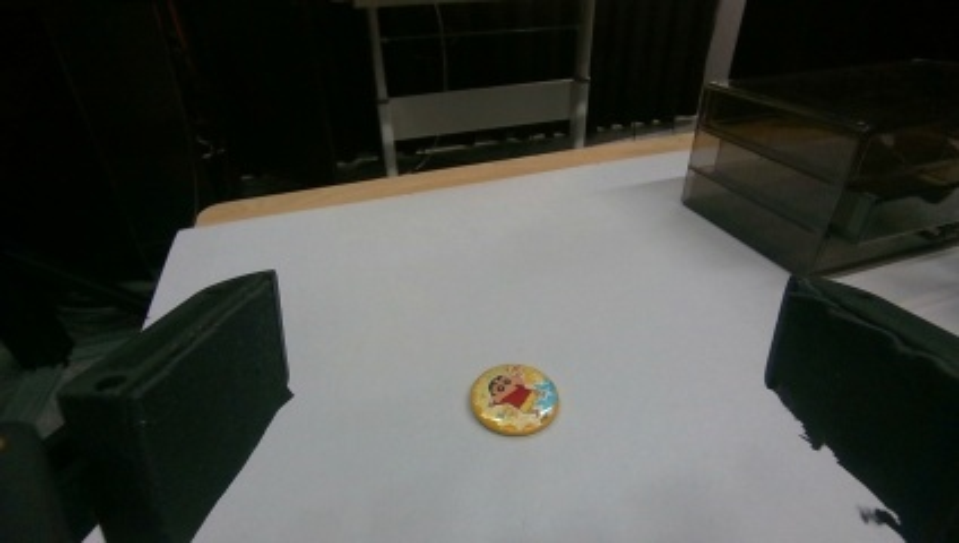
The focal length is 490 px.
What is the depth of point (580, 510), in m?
0.199
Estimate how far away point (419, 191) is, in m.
0.502
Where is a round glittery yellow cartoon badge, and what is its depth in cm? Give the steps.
Position in the image: (514, 397)
Opposite edges: (471, 399), (557, 399)
Apparent size = 557 − 471 = 86 px
Actual size ≈ 4.3 cm
Depth = focal length × actual size ÷ apparent size = 490 × 4.3 ÷ 86 = 24.5 cm
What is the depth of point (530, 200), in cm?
44.9
